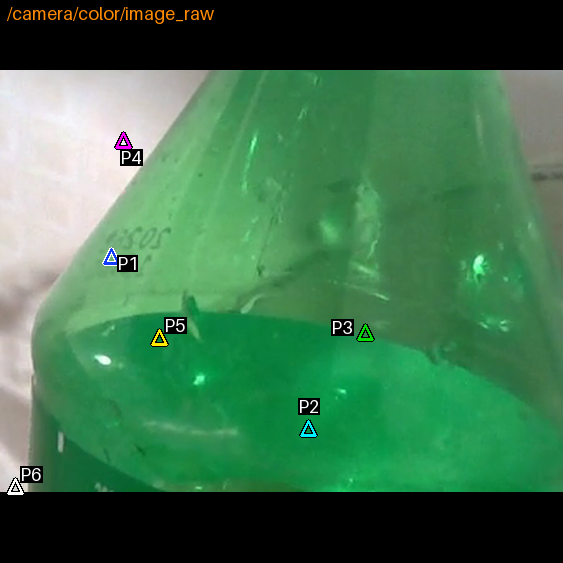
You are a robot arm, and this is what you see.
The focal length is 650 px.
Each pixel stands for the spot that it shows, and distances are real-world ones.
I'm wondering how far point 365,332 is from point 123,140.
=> ~42.1 centimeters
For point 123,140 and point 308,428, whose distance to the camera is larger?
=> point 123,140
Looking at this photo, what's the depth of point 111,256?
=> ~6.8 centimeters
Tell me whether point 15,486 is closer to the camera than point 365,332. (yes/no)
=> no
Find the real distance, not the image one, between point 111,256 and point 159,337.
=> ~1.3 centimeters
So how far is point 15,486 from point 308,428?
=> ~84.3 centimeters
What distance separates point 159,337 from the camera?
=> ~6.1 centimeters
